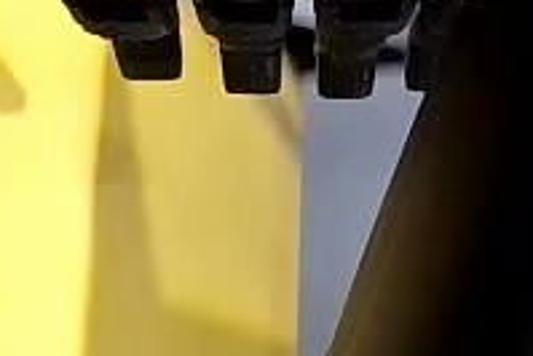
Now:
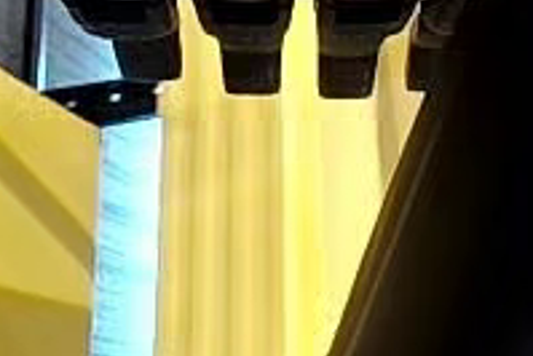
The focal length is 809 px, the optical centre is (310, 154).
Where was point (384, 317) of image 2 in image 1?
on the gripper
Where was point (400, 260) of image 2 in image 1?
on the gripper
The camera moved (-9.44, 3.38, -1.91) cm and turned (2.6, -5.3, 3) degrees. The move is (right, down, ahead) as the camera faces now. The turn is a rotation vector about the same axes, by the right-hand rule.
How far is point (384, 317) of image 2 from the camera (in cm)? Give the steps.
Match in image 1: it moves with the camera, so can't triangulate
Depth by eye ≈ 7.9 cm
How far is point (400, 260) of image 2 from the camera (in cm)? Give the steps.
Match in image 1: it moves with the camera, so can't triangulate
Depth by eye ≈ 7.7 cm
